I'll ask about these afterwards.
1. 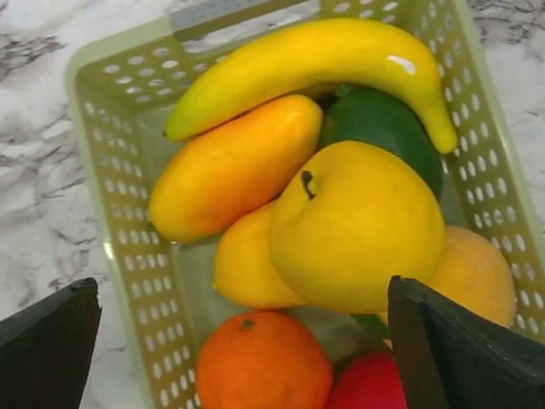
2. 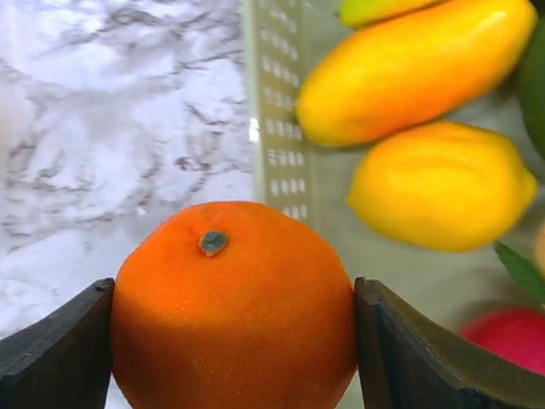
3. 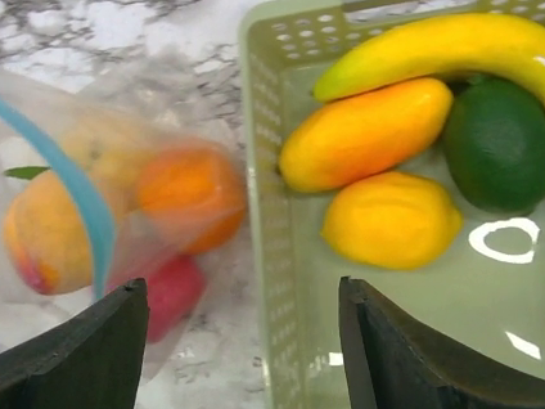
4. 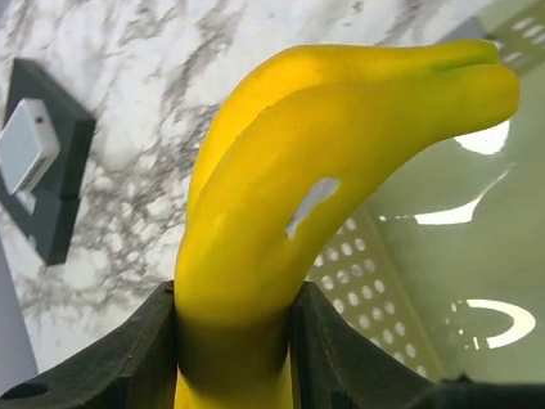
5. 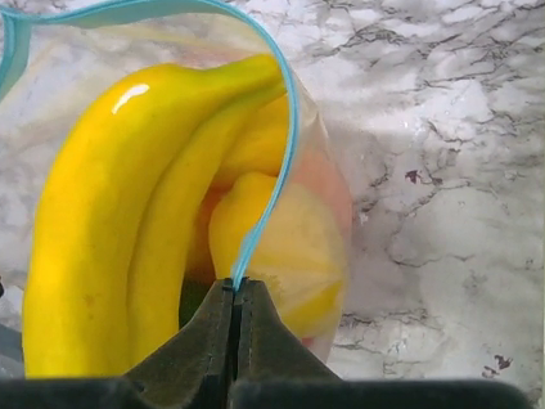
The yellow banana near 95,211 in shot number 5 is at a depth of 174 mm.
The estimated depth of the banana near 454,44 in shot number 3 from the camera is 297 mm.
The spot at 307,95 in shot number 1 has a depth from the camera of 292 mm.
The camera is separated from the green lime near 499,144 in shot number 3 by 291 mm.
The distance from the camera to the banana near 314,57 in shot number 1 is 269 mm.
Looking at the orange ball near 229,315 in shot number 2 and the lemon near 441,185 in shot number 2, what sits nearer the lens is the orange ball.
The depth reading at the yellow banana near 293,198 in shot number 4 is 109 mm.
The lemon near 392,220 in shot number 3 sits 307 mm from the camera.
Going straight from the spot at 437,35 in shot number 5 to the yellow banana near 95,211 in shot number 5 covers 269 mm.
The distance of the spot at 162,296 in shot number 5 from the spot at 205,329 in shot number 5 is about 95 mm.
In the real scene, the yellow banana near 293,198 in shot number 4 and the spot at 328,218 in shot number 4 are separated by 10 mm, point to point.
